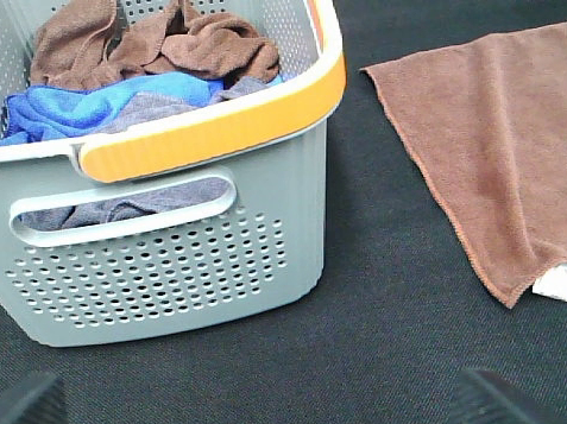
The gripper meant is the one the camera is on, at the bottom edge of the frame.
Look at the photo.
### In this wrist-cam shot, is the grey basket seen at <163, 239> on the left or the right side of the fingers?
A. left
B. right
A

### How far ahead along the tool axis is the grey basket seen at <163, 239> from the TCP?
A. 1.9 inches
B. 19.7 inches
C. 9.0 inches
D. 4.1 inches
C

